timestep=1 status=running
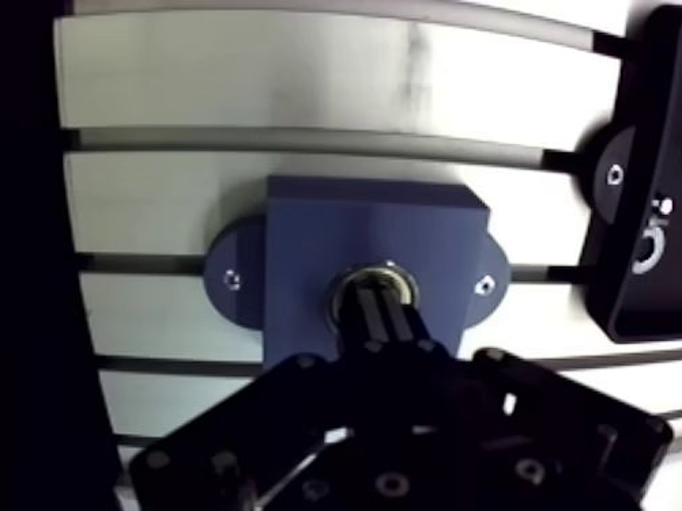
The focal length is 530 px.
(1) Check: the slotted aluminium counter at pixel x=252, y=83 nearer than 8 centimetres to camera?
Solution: Nope
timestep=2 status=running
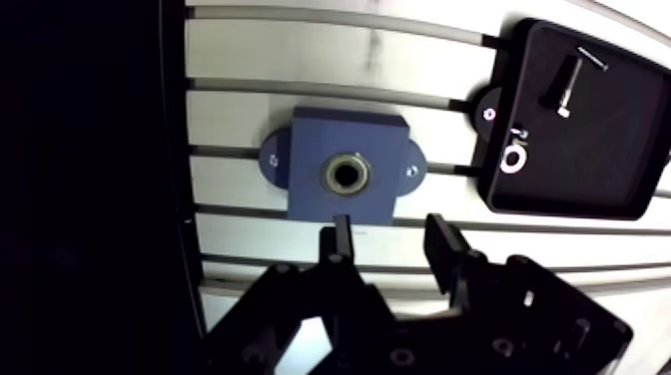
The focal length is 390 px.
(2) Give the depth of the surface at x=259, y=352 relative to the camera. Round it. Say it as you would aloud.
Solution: Ten centimetres
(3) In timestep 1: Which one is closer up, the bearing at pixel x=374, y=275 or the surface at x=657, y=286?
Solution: The bearing at pixel x=374, y=275
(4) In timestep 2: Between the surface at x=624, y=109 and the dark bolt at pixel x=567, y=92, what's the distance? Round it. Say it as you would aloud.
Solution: Eight centimetres
